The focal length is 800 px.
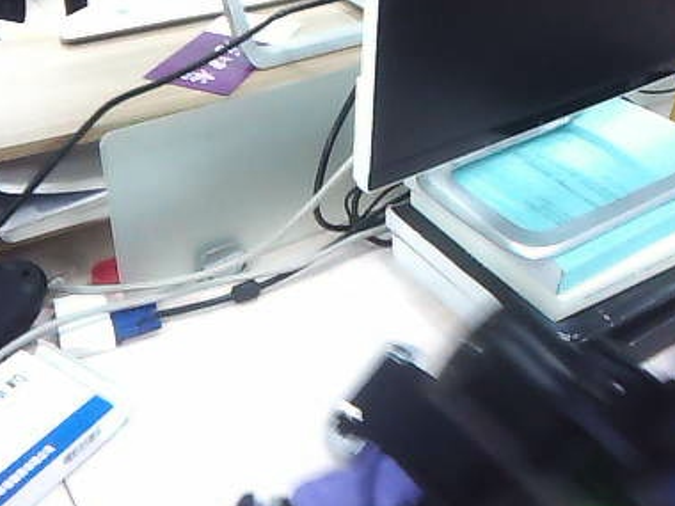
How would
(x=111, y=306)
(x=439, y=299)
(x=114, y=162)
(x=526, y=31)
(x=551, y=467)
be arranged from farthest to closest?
(x=439, y=299) → (x=111, y=306) → (x=114, y=162) → (x=526, y=31) → (x=551, y=467)

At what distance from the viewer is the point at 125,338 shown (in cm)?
64.6

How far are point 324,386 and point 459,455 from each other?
0.221 meters

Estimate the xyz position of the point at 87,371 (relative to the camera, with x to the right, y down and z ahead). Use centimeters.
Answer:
(-17.9, 8.5, 59.1)

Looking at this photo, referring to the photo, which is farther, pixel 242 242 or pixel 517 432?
pixel 242 242

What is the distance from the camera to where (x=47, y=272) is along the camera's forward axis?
68.9 cm

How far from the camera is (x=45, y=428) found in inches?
21.66

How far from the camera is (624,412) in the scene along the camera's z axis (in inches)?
13.14

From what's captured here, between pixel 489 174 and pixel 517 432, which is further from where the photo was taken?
pixel 489 174

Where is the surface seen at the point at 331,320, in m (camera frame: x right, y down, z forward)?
(-0.005, 0.056, 0.676)

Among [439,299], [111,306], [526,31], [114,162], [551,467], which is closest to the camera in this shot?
[551,467]

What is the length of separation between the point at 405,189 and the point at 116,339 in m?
0.286

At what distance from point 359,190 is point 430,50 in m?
0.294

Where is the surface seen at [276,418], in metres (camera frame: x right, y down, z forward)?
(-0.044, 0.118, 0.593)

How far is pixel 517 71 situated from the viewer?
52.8 centimetres

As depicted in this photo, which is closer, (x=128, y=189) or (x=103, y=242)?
(x=128, y=189)

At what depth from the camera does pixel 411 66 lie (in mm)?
466

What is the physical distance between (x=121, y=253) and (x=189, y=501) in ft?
0.687

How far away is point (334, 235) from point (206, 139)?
170mm

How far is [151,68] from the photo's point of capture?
735mm

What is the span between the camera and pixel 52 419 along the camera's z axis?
0.556 metres

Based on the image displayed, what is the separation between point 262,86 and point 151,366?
0.259m

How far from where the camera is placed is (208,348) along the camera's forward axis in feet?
2.117
